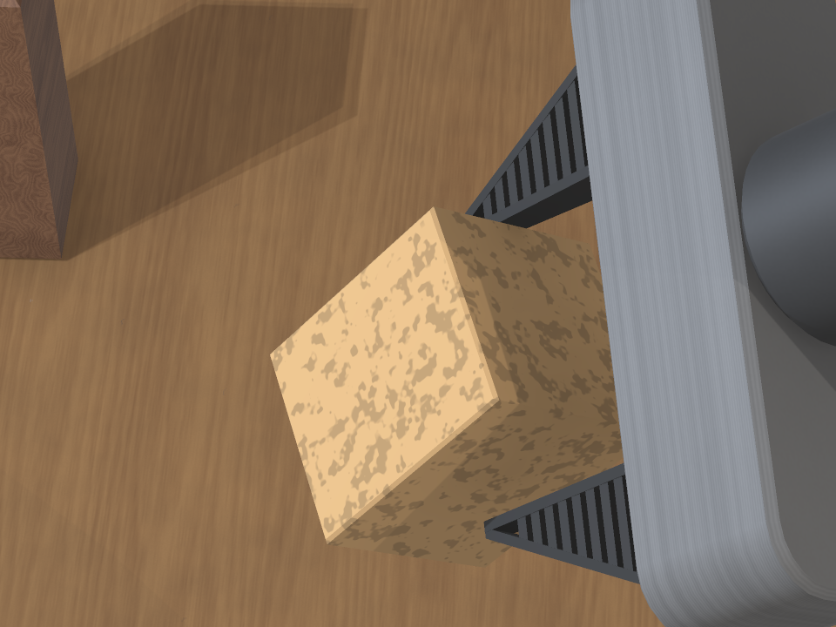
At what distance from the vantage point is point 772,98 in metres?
0.720

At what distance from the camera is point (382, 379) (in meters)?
0.767

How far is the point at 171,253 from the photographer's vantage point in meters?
2.012

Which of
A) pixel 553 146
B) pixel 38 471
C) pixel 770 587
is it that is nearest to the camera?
pixel 770 587

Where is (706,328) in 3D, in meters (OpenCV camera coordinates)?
(0.059, 0.003, 0.699)

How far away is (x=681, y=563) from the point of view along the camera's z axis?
0.694 meters

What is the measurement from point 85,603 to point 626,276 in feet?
3.832

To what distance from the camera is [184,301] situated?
6.523ft

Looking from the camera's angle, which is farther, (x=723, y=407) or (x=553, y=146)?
(x=553, y=146)

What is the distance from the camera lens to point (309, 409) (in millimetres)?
784

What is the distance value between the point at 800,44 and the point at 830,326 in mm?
71

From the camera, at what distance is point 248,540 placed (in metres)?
1.877

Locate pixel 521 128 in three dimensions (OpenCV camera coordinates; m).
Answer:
(0.062, -0.112, 2.069)

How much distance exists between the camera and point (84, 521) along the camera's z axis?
1.888m

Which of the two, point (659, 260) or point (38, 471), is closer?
point (659, 260)

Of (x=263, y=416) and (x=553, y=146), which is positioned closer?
(x=553, y=146)

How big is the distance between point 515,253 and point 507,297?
16 millimetres

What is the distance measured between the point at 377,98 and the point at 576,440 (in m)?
1.335

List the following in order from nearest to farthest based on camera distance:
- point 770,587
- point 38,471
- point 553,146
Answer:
1. point 770,587
2. point 553,146
3. point 38,471

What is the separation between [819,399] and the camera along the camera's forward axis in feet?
2.293

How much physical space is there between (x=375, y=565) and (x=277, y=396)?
132mm

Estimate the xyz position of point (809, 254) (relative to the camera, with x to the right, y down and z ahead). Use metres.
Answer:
(0.078, -0.012, 0.685)

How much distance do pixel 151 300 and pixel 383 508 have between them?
123.4 centimetres
